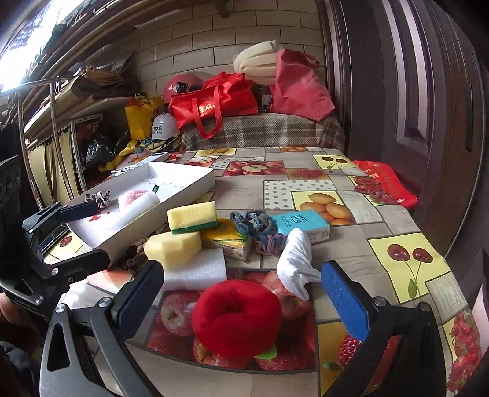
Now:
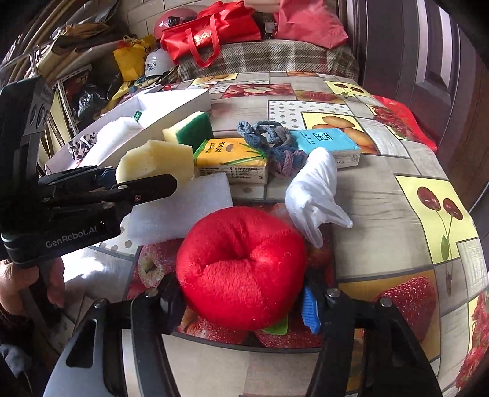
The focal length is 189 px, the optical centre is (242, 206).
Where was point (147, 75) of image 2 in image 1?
[153, 137]
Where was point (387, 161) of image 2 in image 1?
[361, 228]
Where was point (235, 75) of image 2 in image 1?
[234, 150]
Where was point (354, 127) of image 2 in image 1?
[336, 201]
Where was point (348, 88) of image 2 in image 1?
[334, 160]
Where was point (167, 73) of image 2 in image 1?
[172, 139]
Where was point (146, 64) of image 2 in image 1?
[153, 127]
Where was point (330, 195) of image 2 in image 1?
[308, 263]
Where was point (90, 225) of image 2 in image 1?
moved
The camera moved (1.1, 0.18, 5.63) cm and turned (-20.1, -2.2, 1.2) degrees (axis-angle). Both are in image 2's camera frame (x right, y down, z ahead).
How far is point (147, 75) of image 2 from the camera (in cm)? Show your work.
Same point in image 1: (153, 137)
Lens distortion: too large to triangulate
Estimated depth ≈ 68.9 cm
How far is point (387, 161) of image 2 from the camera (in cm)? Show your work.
Same point in image 1: (361, 228)
Lens distortion: too large to triangulate
Estimated depth ≈ 18.1 cm
